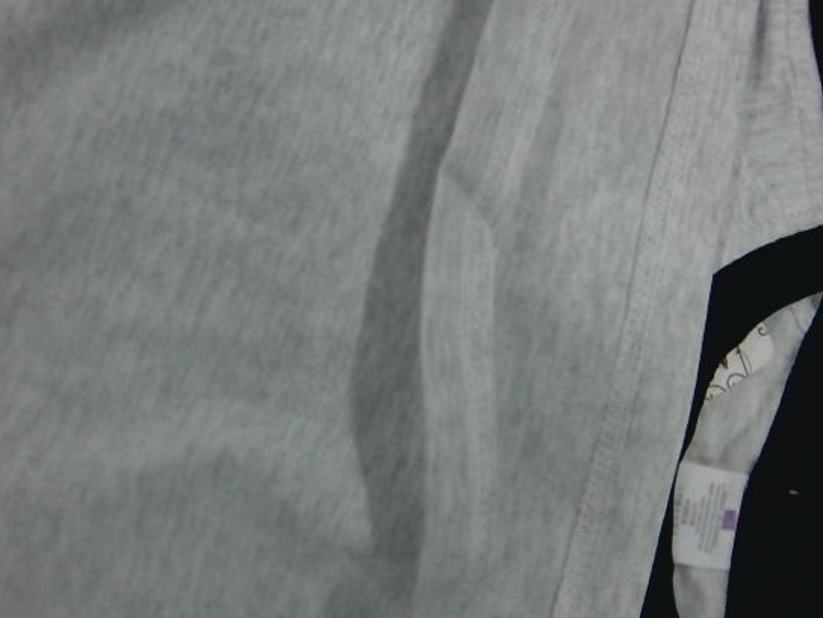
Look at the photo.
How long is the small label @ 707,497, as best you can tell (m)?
In real life, the small label @ 707,497 is about 0.026 m long.
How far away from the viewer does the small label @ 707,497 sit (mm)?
Relative to the camera, the small label @ 707,497 sits at a depth of 186 mm.
